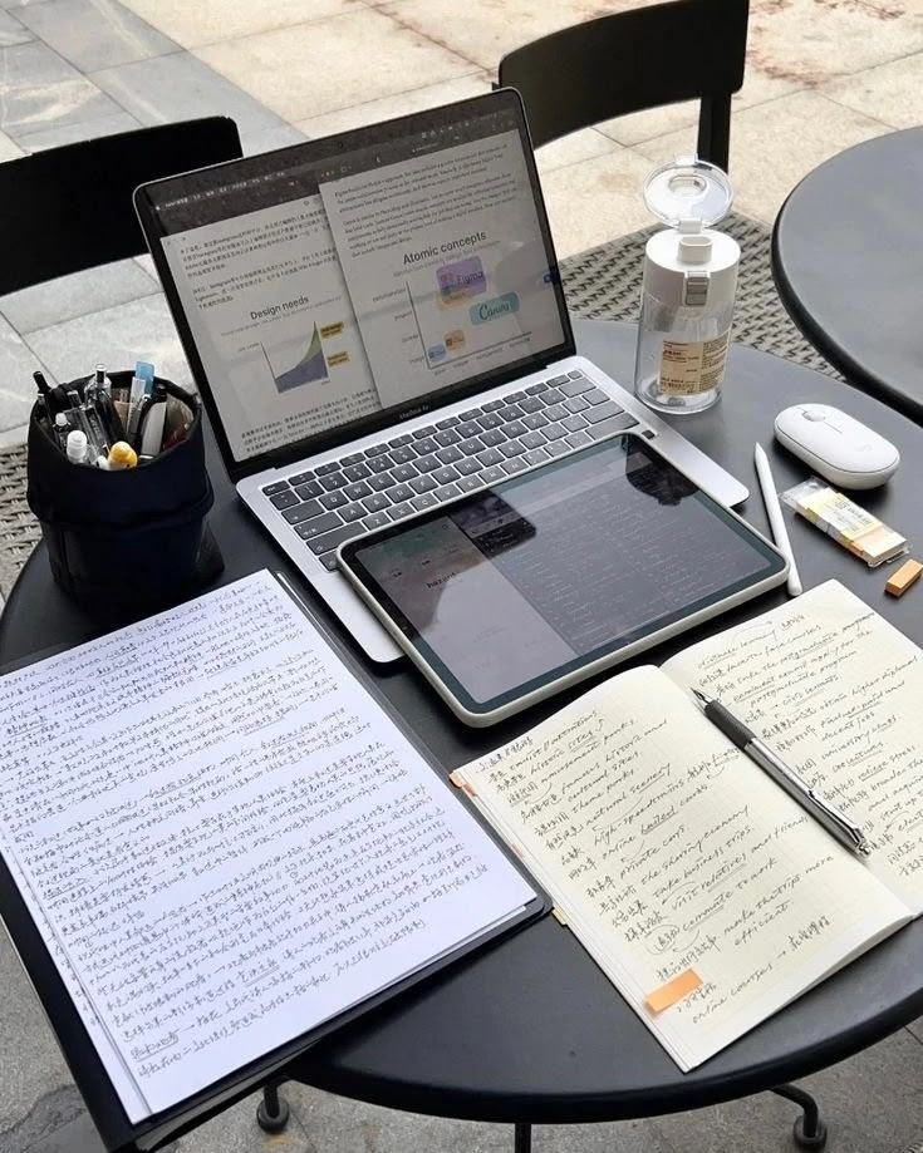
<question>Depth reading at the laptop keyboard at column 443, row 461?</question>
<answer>Around 131 centimeters</answer>
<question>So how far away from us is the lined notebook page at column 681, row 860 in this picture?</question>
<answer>Around 105 centimeters</answer>
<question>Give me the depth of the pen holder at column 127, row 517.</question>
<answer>Around 114 centimeters</answer>
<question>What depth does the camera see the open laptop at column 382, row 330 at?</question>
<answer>Around 131 centimeters</answer>
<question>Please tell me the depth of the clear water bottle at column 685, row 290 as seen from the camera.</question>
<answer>Around 128 centimeters</answer>
